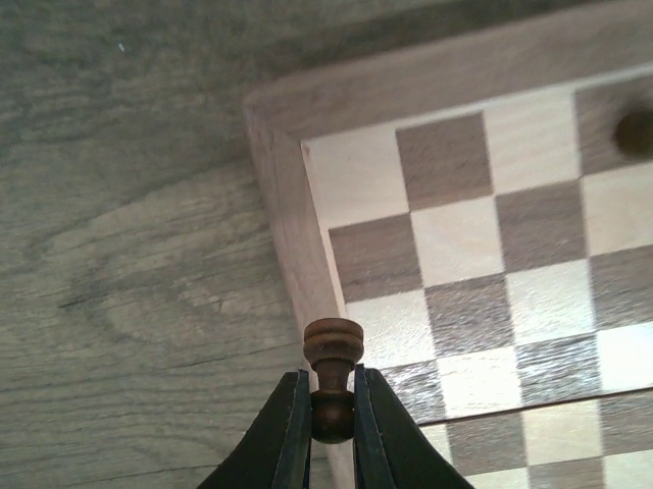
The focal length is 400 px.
[INFO] depth of the surface at (420, 217): 0.146 m
[INFO] est. distance the surface at (407, 222) to the surface at (42, 20): 0.168 m
[INFO] camera-to-surface at (557, 464) distance: 0.167 m
